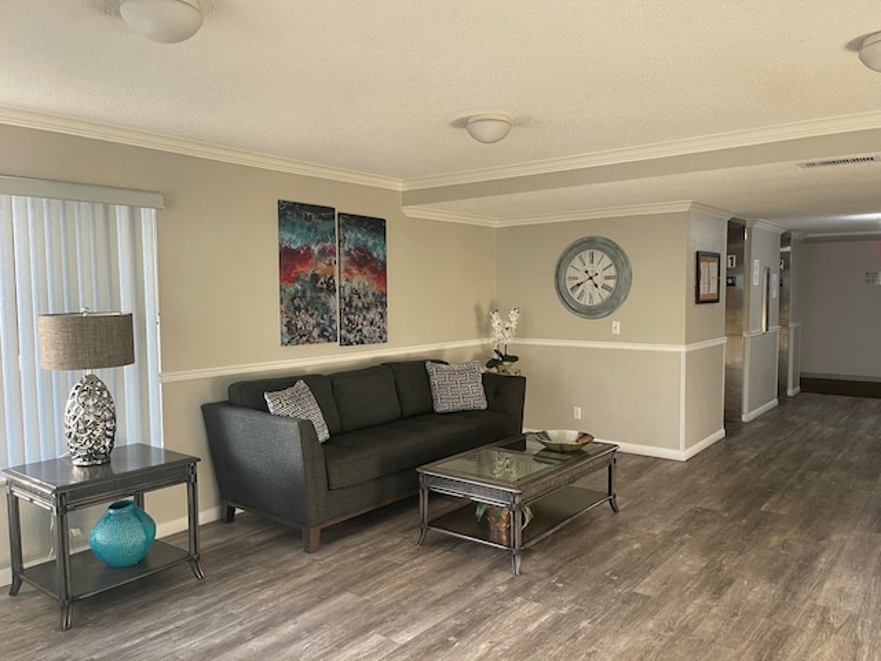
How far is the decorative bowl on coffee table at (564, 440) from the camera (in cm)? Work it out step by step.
Edge pixels: (535, 438), (594, 438)
Real size: about 37.5 cm
Size in the image = 594 - 535 = 59 px
Focal length: about 660 px
Depth = focal length * real size / size in the image = 660 * 37.5 / 59 = 419.5 cm
